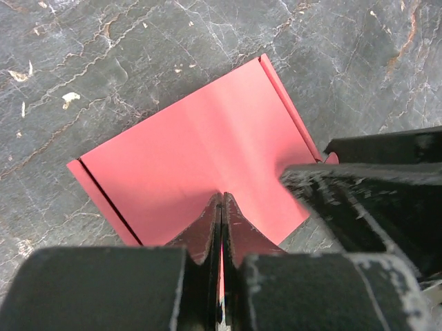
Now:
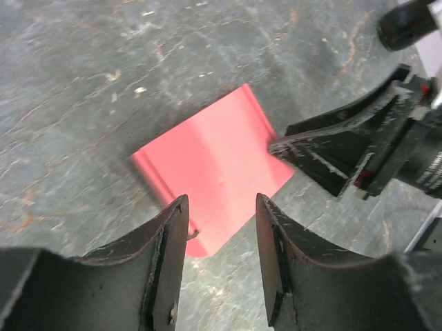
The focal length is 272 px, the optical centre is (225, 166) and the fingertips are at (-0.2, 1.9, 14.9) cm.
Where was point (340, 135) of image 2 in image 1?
[422, 189]
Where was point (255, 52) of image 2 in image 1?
[267, 32]
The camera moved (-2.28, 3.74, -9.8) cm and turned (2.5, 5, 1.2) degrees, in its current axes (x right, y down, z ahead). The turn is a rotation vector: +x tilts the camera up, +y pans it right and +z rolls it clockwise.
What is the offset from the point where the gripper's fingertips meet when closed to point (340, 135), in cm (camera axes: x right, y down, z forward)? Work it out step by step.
Match in image 1: (422, 189)
Lens distortion: small
With the camera's turn undone = (422, 189) rotated by (-2.5, -5, -1.2) degrees = (389, 196)
Disparity in y = 196 - 135 = 61 px
Pixels from centre = 196 - 166 = 30 px
Depth = (focal length × move down - pixels from centre × move ahead) / disparity = (272 × 3.74 - 30 × (-9.8)) / 61 = (1017.28 - (-294)) / 61 = 1311.28 / 61 = 21.5 cm
Right of the camera = (x - centre x) × depth / focal length = (340 - 225) × 21.5 / 272 = 9.1 cm
Down from the camera = (y - centre y) × depth / focal length = (135 - 166) × 21.5 / 272 = -2.5 cm
From the fingertips = (right, down, depth) - fingertips = (9.1, -2.5, 21.5) - (-0.2, 1.9, 14.9) = (9.3, -4.4, 6.6) cm
Between the fingers? no
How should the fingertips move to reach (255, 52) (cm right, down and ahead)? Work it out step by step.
Match in image 1: (267, 32)
Lens distortion: small
With the camera's turn undone = (267, 32) rotated by (-2.5, -5, -1.2) degrees = (240, 47)
Disparity in x = 240 - 255 = -15 px
Pixels from centre = 240 - 225 = 15 px
Depth = (focal length × move right - pixels from centre × move ahead) / disparity = (272 × (-2.28) - 15 × (-9.8)) / (-15) = (-620.16 - (-147)) / (-15) = -473.16 / (-15) = 31.5 cm
Right of the camera ≈ 3.6 cm
Down from the camera ≈ -13.3 cm
From the fingertips = (right, down, depth) - fingertips = (3.6, -13.3, 31.5) - (-0.2, 1.9, 14.9) = (3.8, -15.2, 16.6) cm
Between the fingers? no
